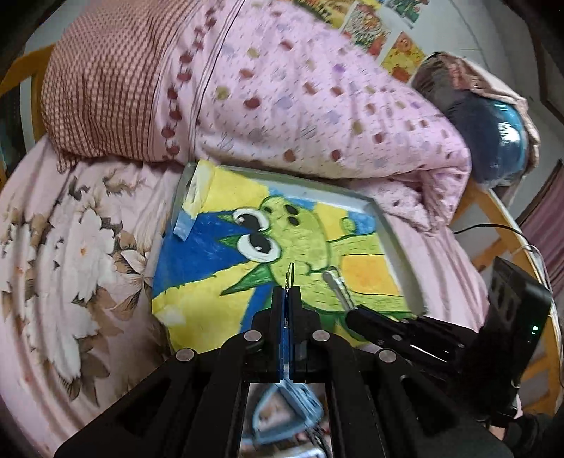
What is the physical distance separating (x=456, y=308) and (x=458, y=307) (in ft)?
0.041

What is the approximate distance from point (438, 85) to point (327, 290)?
30.17 inches

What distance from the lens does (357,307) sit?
0.169 meters

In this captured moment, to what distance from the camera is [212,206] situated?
10.75 inches

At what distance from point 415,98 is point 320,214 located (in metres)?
0.346

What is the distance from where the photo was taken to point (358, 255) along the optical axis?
0.331 meters

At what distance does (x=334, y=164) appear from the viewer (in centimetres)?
29.9

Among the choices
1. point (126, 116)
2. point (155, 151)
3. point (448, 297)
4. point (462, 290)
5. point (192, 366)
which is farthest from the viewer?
point (462, 290)

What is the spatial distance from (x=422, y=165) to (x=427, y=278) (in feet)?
0.737

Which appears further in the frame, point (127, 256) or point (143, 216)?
point (143, 216)

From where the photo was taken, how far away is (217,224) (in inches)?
10.30

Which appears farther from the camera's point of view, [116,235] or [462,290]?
[462,290]

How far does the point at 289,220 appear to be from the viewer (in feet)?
1.035

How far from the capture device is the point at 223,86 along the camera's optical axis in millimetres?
201

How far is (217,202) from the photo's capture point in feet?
0.910

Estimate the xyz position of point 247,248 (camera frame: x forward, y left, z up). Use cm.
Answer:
(25.8, 4.3, -1.4)

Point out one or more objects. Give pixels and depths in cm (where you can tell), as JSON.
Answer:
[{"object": "rings", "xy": [290, 277]}, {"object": "blue strap", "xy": [293, 416], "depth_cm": 15.4}, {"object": "flowered sheet", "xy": [71, 247]}, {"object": "silver hair clip", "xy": [337, 285]}, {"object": "grey shallow tray", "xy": [385, 226], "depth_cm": 37.4}, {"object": "checked pillow", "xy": [106, 88]}]

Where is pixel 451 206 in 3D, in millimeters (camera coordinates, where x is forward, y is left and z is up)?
(428, -433, 81)
